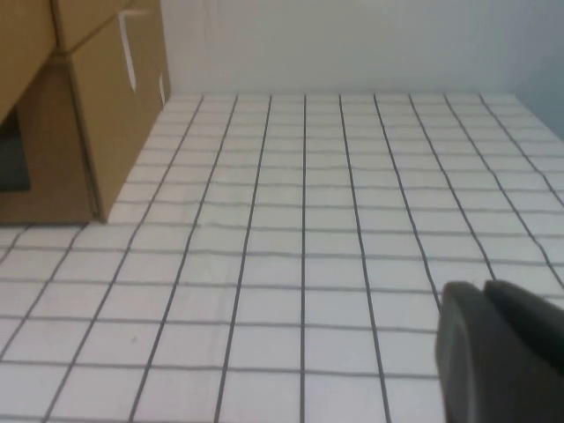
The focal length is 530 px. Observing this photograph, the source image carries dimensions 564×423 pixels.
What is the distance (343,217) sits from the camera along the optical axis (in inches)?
18.95

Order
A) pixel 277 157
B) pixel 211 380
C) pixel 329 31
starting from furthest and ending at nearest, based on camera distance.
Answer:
pixel 329 31
pixel 277 157
pixel 211 380

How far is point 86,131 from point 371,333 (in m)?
0.27

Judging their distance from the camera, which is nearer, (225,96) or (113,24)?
(113,24)

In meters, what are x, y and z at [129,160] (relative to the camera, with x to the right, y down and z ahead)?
(-0.151, -0.059, 0.555)

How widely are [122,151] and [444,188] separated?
1.047 feet

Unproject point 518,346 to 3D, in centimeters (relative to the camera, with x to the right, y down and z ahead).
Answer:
(3.5, 1.9, 7.8)

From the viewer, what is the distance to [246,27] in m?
0.73

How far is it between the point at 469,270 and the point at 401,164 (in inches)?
7.38

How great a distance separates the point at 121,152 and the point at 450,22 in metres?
0.47

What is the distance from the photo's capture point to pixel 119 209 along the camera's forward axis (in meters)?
0.49

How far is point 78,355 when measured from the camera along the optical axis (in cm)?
34.1

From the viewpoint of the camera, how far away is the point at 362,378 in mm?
322

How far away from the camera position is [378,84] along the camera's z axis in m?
0.76

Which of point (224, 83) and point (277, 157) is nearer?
point (277, 157)

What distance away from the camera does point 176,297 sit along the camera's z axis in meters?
0.39

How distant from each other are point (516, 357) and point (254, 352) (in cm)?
28.0

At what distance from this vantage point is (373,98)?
0.76 m

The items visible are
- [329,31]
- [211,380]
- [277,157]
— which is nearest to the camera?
[211,380]

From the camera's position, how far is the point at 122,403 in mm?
309

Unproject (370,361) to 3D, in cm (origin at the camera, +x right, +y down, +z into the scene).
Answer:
(6.0, 9.0, 33.4)

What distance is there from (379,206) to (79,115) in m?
0.27
